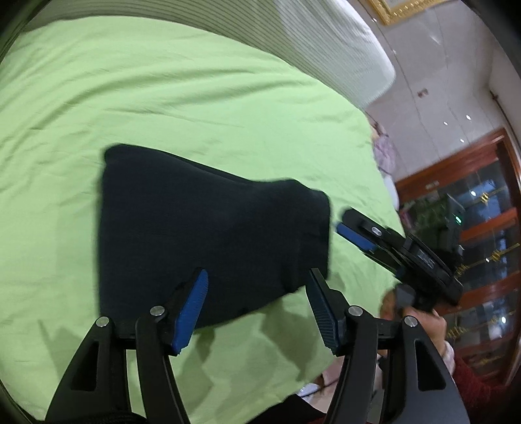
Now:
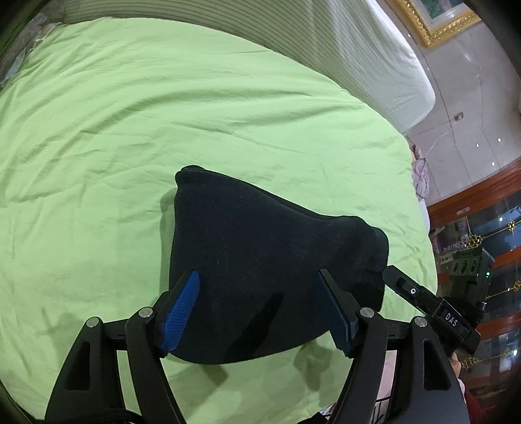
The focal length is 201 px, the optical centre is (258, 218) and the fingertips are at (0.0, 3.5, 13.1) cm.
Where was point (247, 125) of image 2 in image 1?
[182, 104]
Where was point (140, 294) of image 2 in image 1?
[78, 274]
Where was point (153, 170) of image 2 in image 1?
[89, 154]
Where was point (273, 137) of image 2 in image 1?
[211, 114]
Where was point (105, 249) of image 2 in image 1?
[48, 233]
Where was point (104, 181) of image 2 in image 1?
[48, 171]
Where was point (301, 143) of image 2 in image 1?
[240, 117]
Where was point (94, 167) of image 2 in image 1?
[40, 159]
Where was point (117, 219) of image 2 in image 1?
[57, 203]
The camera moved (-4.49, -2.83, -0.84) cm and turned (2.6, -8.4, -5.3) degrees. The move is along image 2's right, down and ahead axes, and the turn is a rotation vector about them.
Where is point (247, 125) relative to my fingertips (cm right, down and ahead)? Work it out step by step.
Same point in image 1: (182, 104)
Lens distortion: too large to triangulate
Depth ≈ 27.3 cm
Right of the camera ≈ -1.6 cm
Down from the camera ≈ -13.7 cm
Offset = (right, down, depth) - fingertips = (-1.6, -13.7, 27.3) - (0.0, 3.5, 13.1) = (-1.6, -17.2, 14.2) cm
Would the fingertips close on that exact spot? no
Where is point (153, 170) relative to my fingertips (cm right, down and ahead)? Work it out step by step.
Same point in image 1: (89, 154)
Lens distortion: too large to triangulate
Depth ≈ 19.9 cm
Right of the camera ≈ -11.7 cm
Down from the camera ≈ -5.4 cm
Offset = (right, down, depth) - fingertips = (-11.7, -5.4, 19.9) - (0.0, 3.5, 13.1) = (-11.7, -8.9, 6.8) cm
Would the fingertips close on that exact spot? no
